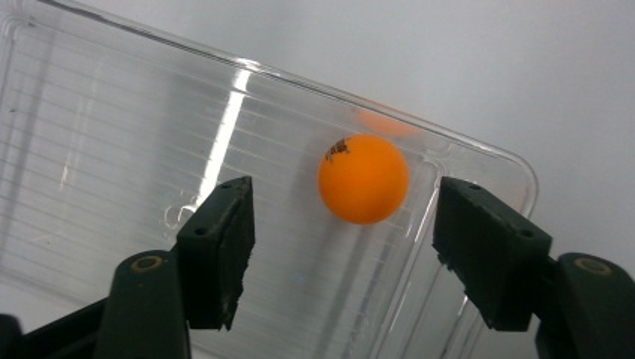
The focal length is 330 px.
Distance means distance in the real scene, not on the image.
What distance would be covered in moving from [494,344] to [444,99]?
0.137 metres

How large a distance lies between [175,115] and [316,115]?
0.256ft

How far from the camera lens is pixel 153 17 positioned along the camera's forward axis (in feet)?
0.581

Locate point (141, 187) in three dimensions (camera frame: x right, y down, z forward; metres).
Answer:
(-0.101, 0.005, 0.186)

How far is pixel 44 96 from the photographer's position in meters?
0.186

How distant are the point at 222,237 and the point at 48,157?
183mm

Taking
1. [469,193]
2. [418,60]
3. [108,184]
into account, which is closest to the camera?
[469,193]

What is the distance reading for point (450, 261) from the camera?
93 millimetres

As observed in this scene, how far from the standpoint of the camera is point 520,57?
163 mm

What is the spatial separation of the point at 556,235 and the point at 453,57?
10.8 centimetres

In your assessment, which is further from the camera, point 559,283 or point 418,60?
point 418,60

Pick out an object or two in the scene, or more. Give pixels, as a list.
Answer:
- clear tray [113, 142]
- orange ball [364, 180]

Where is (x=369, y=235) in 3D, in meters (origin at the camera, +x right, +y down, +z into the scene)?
(0.028, 0.030, 0.177)

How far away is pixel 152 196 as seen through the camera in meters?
0.186

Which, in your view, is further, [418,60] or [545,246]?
[418,60]

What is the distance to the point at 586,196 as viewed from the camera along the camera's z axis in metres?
0.167

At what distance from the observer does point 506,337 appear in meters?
0.177

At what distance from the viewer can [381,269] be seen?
17.9cm
